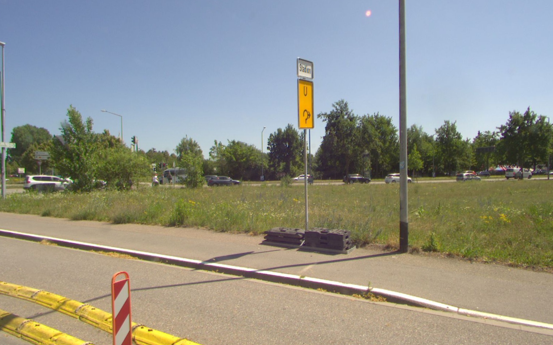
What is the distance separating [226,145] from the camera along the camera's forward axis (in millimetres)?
69141

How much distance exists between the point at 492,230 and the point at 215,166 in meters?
65.9

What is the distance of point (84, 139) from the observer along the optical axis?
80.6ft

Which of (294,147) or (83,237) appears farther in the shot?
(294,147)

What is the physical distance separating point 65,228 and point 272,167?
206 ft

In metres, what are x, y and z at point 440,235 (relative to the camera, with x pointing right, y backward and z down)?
(3.34, -7.19, 1.25)

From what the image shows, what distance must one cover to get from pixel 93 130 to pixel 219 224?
2055 cm

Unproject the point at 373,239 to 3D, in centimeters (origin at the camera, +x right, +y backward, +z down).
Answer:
(192, -696, 126)

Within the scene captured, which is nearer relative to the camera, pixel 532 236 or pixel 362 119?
pixel 532 236

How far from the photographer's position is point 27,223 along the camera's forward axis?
11.3 meters

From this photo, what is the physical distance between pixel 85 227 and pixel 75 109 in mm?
17261

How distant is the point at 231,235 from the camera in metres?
8.38

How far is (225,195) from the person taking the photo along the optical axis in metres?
22.3

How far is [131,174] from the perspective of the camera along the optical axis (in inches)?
1115

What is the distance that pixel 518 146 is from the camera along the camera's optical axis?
51.3 meters

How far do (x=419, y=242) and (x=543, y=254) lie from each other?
6.11 feet

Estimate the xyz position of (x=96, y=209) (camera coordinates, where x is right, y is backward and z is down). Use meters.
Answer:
(-6.05, -12.09, 1.20)

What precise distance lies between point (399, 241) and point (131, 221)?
309 inches

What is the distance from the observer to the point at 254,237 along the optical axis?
7967mm

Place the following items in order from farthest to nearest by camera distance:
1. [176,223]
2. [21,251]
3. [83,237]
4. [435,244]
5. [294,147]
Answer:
[294,147]
[176,223]
[83,237]
[21,251]
[435,244]

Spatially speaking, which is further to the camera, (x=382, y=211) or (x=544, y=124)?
(x=544, y=124)

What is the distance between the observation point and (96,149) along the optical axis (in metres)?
25.4

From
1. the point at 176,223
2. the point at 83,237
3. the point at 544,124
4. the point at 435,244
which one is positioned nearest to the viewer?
the point at 435,244
